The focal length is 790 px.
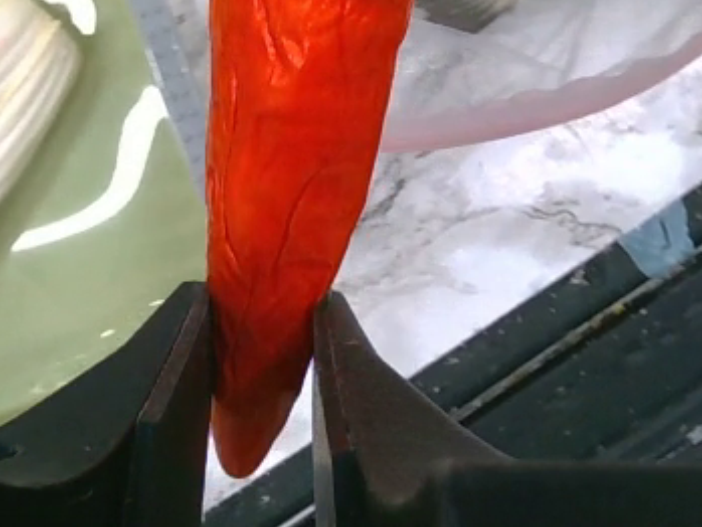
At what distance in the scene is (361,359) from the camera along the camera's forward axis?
0.105 m

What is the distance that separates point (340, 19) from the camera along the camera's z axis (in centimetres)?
10.6

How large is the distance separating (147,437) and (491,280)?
0.878 ft

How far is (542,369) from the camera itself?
346mm

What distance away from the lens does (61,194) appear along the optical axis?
0.307 metres

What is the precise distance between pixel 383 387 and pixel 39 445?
41mm

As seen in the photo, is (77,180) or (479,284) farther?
(479,284)

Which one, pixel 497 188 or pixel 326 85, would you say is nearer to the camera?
pixel 326 85

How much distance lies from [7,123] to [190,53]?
0.259 ft

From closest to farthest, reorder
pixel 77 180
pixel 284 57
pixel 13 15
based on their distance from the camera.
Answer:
pixel 284 57, pixel 13 15, pixel 77 180

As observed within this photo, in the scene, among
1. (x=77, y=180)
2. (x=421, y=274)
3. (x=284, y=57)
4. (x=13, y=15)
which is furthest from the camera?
(x=421, y=274)

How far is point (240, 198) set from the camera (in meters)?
0.120

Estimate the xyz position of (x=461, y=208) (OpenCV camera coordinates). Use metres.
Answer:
(0.045, -0.023, 0.328)

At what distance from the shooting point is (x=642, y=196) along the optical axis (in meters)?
0.336

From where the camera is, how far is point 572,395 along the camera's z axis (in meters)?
0.349

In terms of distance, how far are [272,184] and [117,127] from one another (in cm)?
20.9

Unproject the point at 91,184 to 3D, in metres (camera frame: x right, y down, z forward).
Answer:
(-0.104, -0.032, 0.308)

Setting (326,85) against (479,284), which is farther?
(479,284)

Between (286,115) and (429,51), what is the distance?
216mm

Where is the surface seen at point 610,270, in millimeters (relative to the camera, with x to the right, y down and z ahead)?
(109, 2, 342)

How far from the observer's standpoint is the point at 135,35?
0.981 feet

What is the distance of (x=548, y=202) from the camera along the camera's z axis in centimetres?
33.2
